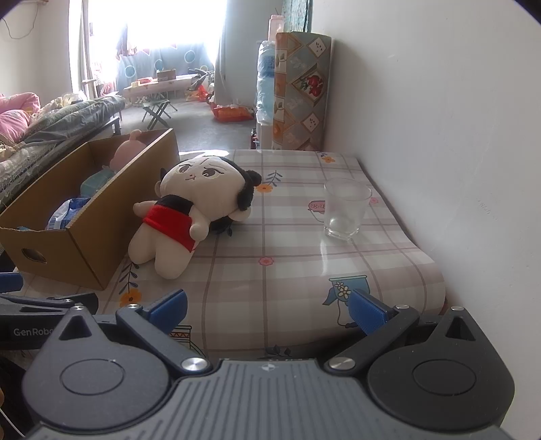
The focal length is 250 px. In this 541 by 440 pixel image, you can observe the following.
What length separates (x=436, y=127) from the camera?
315 mm

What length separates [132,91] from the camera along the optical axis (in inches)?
80.79

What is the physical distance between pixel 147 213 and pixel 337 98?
0.722 metres

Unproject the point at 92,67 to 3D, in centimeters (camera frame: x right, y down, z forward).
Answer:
(-241.4, -223.6, 226.2)

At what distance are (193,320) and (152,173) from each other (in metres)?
0.297

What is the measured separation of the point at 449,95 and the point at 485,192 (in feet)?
0.518

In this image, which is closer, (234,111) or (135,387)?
(135,387)

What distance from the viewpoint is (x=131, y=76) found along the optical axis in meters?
3.041

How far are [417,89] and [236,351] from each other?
50.0 centimetres

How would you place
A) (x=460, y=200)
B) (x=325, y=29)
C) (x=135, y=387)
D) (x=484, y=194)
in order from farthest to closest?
(x=325, y=29) → (x=460, y=200) → (x=484, y=194) → (x=135, y=387)

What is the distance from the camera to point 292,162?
0.596 meters

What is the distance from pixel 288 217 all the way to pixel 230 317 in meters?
0.217

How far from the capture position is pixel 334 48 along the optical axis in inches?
28.47

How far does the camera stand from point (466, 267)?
0.265 meters

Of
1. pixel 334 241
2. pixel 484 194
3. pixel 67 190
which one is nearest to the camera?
pixel 484 194

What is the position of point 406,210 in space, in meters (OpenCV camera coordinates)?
(0.259, -0.040, 0.427)

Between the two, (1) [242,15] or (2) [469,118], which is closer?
(2) [469,118]

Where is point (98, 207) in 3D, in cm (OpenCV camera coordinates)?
(-23.1, -3.2, 28.4)

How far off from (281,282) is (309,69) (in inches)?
28.90

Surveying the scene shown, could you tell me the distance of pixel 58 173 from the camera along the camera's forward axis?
422mm

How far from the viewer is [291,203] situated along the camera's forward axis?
18.32 inches

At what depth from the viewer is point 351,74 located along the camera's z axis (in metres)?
0.619

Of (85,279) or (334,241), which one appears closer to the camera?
(85,279)
